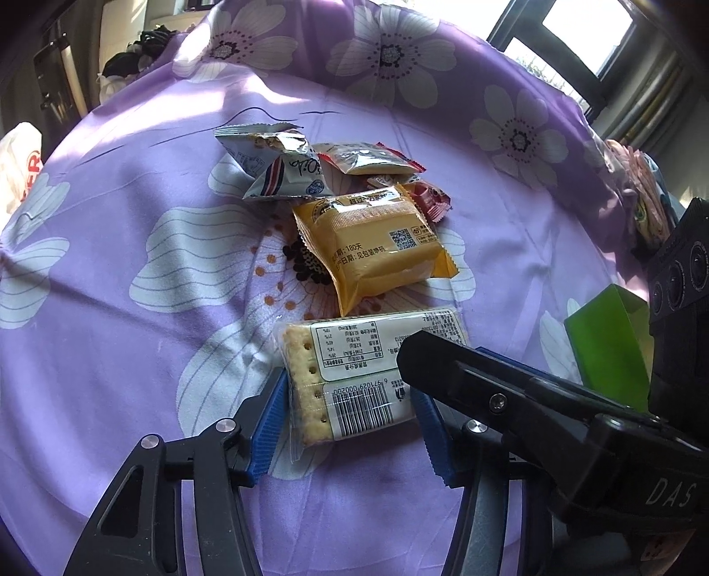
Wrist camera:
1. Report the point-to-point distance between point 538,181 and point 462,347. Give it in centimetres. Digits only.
52.4
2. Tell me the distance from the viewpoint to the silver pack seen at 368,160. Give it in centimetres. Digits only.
19.9
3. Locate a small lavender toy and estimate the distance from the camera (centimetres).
not in frame
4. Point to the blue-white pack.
284,169
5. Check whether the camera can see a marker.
no
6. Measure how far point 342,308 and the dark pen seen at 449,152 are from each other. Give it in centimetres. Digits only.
not in frame
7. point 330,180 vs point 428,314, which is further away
point 330,180
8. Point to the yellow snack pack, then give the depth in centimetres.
377,248, 15.0 cm
